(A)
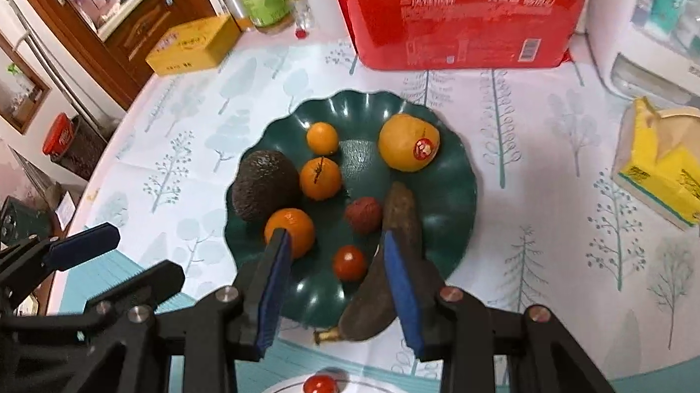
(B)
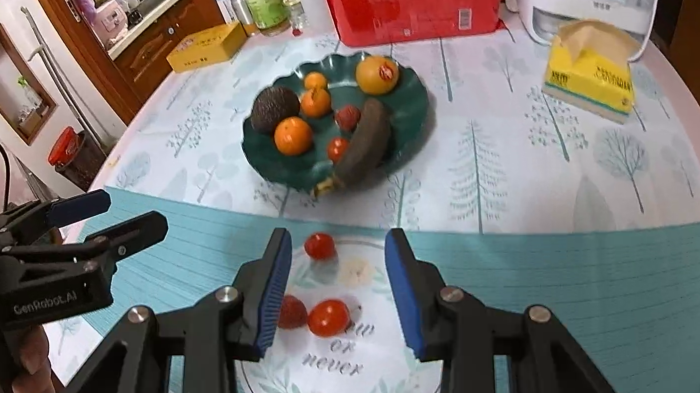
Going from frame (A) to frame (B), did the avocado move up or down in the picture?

up

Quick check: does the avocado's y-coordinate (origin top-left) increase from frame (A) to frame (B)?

no

